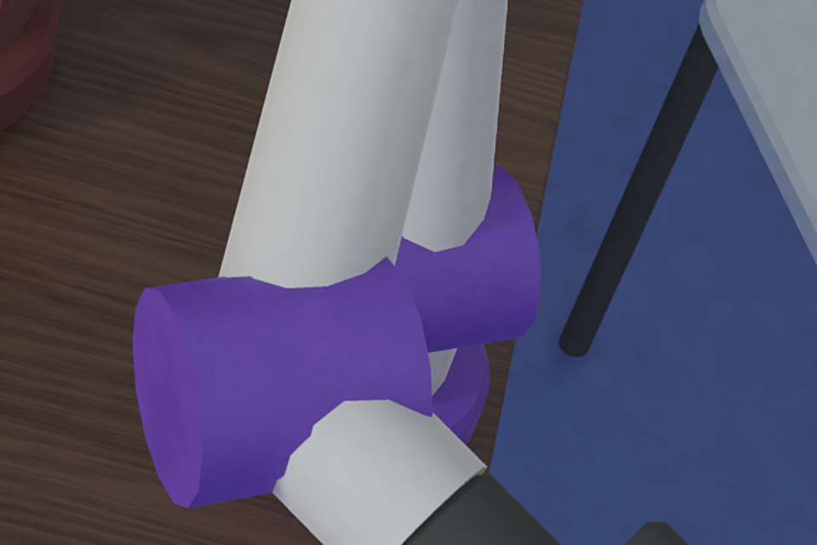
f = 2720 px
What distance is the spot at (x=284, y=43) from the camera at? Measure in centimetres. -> Approx. 94.3 cm.
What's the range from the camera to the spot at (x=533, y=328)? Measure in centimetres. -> Approx. 241.5 cm.
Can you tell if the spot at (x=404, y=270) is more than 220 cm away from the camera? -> No.
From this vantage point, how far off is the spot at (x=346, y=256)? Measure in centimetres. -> Approx. 90.4 cm.
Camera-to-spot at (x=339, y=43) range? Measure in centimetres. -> Approx. 92.5 cm.
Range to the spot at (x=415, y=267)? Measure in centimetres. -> Approx. 109.3 cm.
